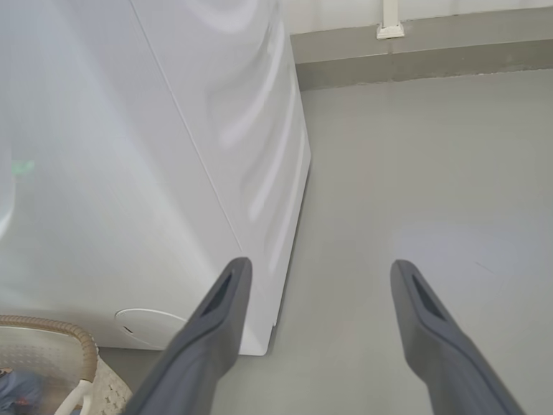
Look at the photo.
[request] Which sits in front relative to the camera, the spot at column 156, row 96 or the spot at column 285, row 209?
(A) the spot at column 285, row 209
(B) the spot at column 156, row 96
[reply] B
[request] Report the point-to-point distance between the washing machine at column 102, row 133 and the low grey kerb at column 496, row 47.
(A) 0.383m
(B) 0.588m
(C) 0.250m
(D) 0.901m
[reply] D
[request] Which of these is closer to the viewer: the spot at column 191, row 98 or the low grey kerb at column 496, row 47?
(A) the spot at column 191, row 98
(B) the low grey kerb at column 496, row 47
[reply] A
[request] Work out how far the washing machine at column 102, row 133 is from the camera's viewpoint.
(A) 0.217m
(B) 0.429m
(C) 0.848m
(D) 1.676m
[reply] A
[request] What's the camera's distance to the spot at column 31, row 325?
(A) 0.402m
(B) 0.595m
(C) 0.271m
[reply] A
